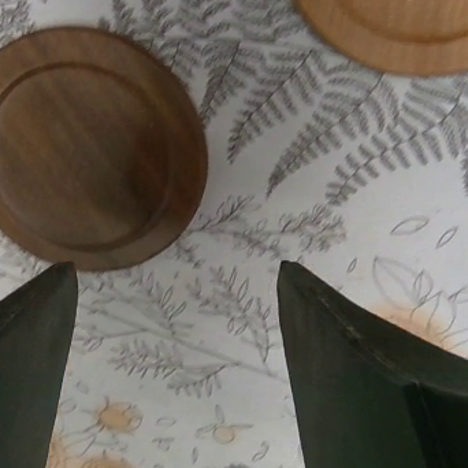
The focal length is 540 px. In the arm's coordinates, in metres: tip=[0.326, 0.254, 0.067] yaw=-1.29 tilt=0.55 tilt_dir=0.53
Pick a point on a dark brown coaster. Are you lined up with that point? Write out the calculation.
Dark brown coaster: at (85, 153)
Where the gripper would land: (197, 215)
Offset right in the image ≈ -0.040 m
Offset up in the image ≈ 0.022 m
Image right, in the arm's axes = (cos(yaw), sin(yaw)) = (cos(-1.29), sin(-1.29)) = (0.277, -0.961)
Image up, in the arm's axes = (-sin(yaw), cos(yaw)) = (0.961, 0.277)
Move = offset right * image right + offset up * image up = -0.040 * (0.277, -0.961) + 0.022 * (0.961, 0.277) = (0.010, 0.045) m
Goal = tip + move = (0.326, 0.254) + (0.010, 0.045) = (0.336, 0.299) m
Length of the move = sqrt(0.010^2 + 0.045^2) = 0.046 m
Lined up (within 0.02 m)? 0.046 >= 0.02, so no
